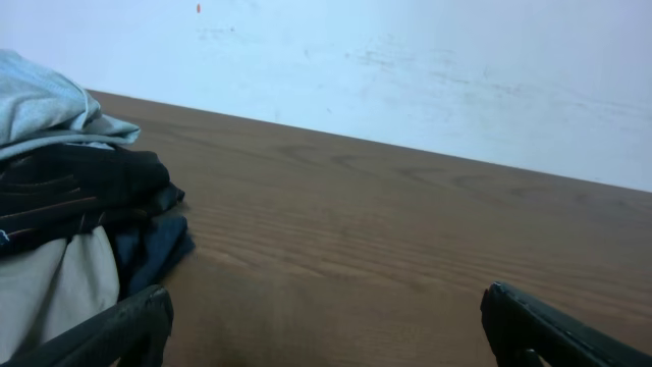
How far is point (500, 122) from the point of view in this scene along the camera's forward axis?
60.1cm

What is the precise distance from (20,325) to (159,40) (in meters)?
0.505

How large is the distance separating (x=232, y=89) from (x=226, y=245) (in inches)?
13.23

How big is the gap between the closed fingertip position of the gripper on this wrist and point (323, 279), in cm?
23.1

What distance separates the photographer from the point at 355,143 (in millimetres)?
598

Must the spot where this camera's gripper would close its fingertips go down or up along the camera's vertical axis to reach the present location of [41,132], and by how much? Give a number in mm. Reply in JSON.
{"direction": "up", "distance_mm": 70}

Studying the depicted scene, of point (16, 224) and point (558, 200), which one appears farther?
point (558, 200)

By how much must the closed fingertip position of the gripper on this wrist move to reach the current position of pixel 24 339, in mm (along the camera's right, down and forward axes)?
(-146, 41, 63)

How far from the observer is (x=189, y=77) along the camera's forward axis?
0.564 m

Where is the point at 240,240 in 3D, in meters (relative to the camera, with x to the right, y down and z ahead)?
(-0.091, 0.058, 0.341)

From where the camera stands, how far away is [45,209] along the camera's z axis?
0.639 feet

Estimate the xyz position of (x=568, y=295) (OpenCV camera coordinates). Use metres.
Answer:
(0.268, 0.124, 0.366)

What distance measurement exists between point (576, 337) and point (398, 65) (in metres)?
0.542

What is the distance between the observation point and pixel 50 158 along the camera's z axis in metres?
0.228

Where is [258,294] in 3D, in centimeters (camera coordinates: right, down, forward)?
(-6.2, 9.6, 29.0)

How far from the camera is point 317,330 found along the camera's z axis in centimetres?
27.1

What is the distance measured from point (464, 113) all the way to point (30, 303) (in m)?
0.610

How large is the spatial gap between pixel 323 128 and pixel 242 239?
31.8 centimetres

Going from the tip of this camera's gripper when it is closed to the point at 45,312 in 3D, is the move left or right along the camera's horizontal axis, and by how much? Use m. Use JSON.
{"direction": "left", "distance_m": 0.148}

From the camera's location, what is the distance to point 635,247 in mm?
484

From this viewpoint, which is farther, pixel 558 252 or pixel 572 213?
pixel 572 213

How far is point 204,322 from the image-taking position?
0.258m

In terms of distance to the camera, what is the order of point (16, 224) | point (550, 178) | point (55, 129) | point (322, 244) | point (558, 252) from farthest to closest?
point (550, 178) → point (558, 252) → point (322, 244) → point (55, 129) → point (16, 224)

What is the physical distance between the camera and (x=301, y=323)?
274mm

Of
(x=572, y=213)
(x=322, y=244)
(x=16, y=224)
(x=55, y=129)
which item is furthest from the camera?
(x=572, y=213)

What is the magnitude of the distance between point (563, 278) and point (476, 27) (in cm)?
38.7
